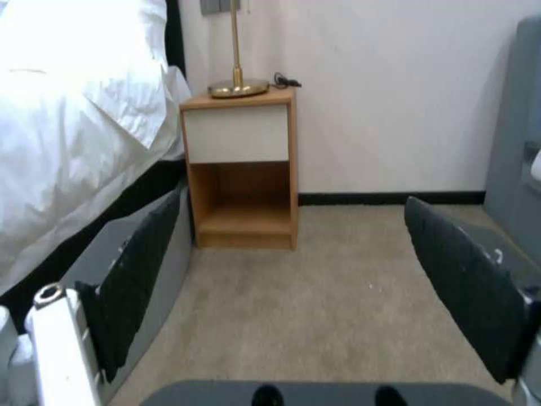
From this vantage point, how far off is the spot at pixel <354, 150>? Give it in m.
1.241 meters.
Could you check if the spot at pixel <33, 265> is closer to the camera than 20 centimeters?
no
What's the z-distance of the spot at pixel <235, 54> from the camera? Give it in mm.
Around 1000 millimeters.
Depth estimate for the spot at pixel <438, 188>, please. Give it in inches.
It's about 48.4 inches away.
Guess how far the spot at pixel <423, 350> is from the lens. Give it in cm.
Estimated at 68.9 centimeters.
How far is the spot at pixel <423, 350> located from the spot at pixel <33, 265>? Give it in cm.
It's about 85.9 centimeters.
